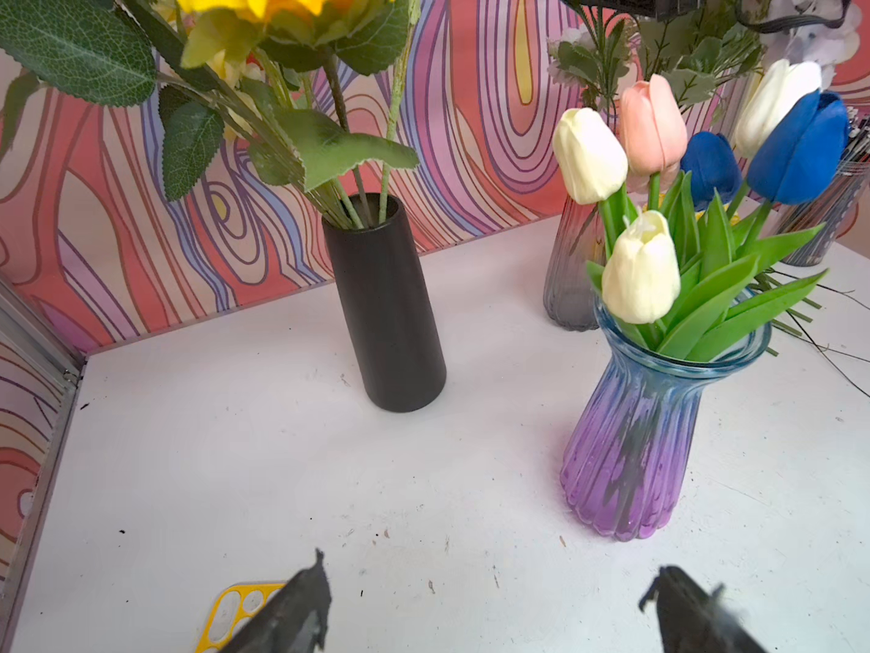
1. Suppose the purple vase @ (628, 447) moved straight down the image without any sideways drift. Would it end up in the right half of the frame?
yes
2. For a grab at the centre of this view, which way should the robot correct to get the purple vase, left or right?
right
